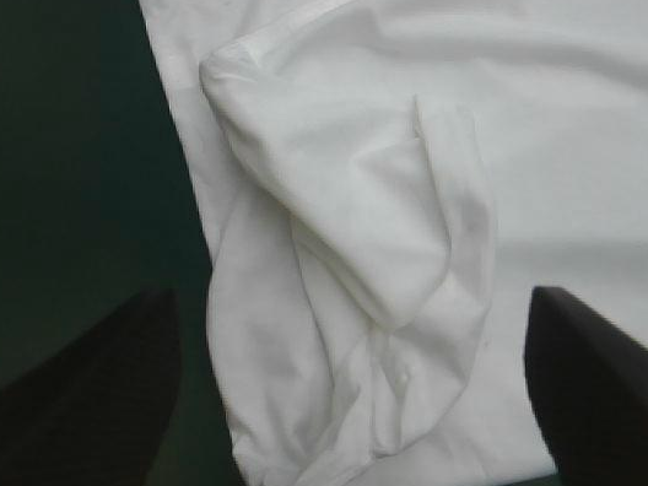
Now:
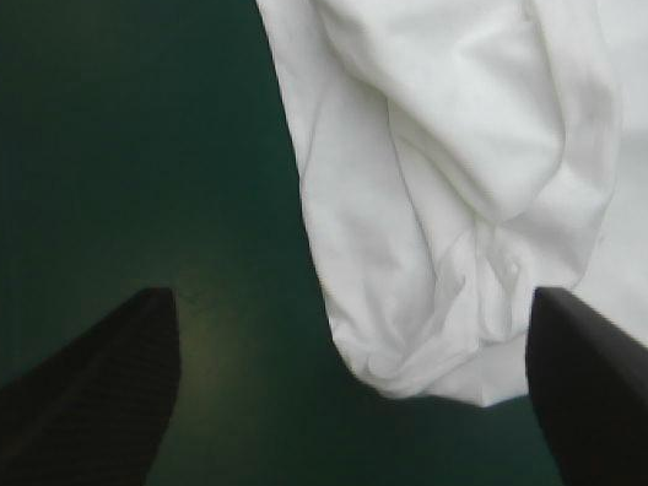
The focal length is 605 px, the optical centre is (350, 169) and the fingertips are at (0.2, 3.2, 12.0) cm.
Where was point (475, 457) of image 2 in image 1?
out of view
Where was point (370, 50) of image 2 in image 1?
[269, 164]
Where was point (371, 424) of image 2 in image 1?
out of view
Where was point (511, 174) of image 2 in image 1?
[402, 283]
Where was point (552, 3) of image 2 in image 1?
[436, 122]
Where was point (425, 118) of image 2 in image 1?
[320, 229]
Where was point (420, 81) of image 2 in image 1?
[316, 194]
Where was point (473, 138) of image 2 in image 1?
[366, 247]
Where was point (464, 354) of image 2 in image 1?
[357, 467]
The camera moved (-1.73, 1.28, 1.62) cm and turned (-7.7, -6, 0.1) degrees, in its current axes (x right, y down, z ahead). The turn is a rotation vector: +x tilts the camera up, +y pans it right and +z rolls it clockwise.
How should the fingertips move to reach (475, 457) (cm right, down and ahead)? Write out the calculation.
Same point in image 1: out of view, so can't triangulate
Depth ≈ 30.1 cm
Right of the camera ≈ 6.1 cm
Down from the camera ≈ 14.2 cm
From the fingertips = (right, down, depth) - fingertips = (6.1, 14.2, 30.1) - (0.2, 3.2, 12.0) = (5.9, 11.0, 18.1) cm
Between the fingers? no
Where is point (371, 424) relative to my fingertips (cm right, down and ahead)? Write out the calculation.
Same point in image 1: out of view, so can't triangulate
Depth ≈ 30.9 cm
Right of the camera = (x - centre x) · depth / focal length = (371 - 350) · 30.9 / 605 = 1.1 cm
Down from the camera = (y - centre y) · depth / focal length = (424 - 169) · 30.9 / 605 = 13.0 cm
From the fingertips = (right, down, depth) - fingertips = (1.1, 13.0, 30.9) - (0.2, 3.2, 12.0) = (0.9, 9.8, 18.9) cm
Between the fingers? no
